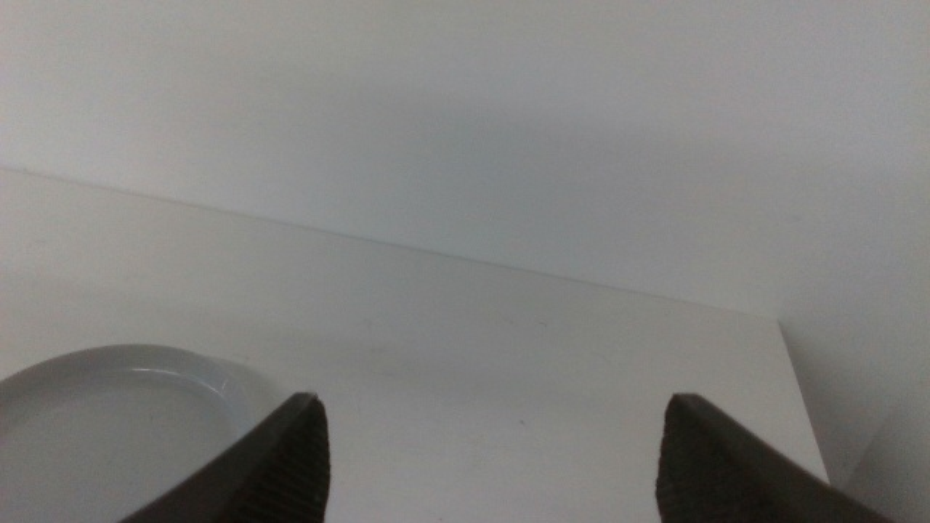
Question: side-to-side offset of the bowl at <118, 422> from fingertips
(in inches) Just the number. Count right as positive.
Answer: -10

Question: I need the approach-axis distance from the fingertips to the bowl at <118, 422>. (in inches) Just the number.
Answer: 11

